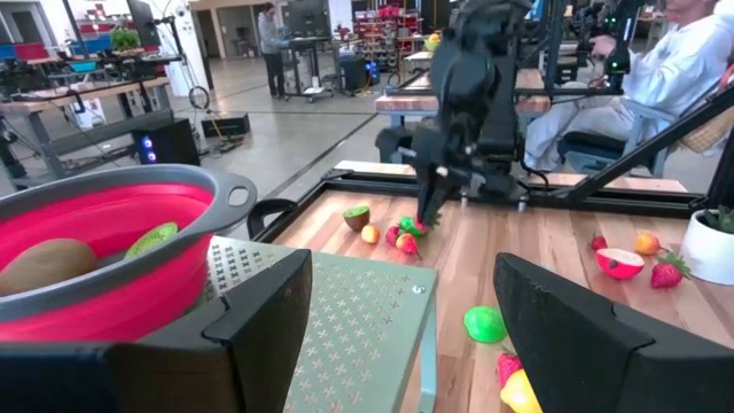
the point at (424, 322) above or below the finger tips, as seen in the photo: Below
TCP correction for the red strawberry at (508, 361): Right by 12.8 cm and down by 21.3 cm
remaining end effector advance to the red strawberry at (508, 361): 19.8 cm
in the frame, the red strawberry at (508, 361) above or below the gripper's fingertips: Below
